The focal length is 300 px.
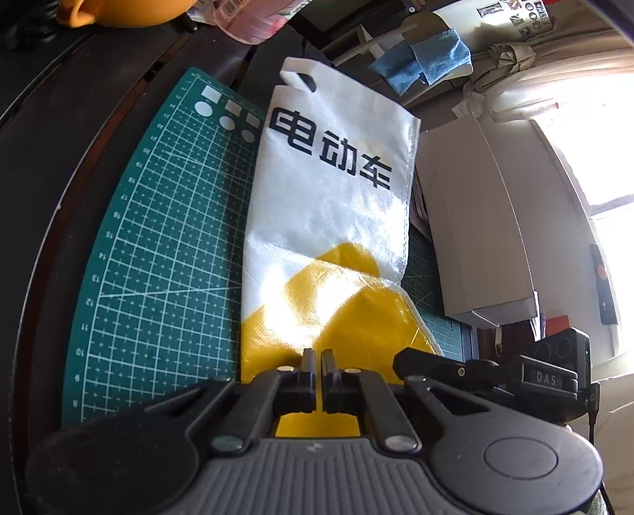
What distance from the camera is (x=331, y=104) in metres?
0.174

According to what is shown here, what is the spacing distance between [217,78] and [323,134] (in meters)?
0.090

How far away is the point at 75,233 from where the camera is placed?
0.089m

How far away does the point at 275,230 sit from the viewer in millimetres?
157

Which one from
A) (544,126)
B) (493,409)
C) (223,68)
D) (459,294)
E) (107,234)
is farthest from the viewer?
(544,126)

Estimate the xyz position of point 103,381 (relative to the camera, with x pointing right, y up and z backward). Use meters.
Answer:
(-0.079, -0.035, -0.086)

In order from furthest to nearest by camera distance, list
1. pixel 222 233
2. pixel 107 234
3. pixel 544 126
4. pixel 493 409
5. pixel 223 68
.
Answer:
1. pixel 544 126
2. pixel 223 68
3. pixel 222 233
4. pixel 107 234
5. pixel 493 409

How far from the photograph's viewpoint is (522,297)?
0.864 feet

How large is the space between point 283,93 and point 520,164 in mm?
1305

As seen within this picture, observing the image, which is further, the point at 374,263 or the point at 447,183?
the point at 447,183

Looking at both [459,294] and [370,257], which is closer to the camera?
[370,257]

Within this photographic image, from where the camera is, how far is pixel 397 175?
0.681 ft

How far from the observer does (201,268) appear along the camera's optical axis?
13.0 centimetres

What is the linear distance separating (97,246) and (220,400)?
3.10 inches

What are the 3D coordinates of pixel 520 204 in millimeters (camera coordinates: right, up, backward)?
(848, 342, -961)

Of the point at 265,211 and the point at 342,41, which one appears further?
the point at 342,41

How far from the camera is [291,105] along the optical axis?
162 millimetres

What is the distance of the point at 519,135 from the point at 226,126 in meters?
1.436

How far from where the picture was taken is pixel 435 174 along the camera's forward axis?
1.219ft

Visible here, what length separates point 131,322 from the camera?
0.100 metres

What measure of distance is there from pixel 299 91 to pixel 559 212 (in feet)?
3.860

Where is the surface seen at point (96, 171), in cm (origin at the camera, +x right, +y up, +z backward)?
(-9.8, 5.2, -9.8)

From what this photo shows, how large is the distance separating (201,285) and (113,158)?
0.077m
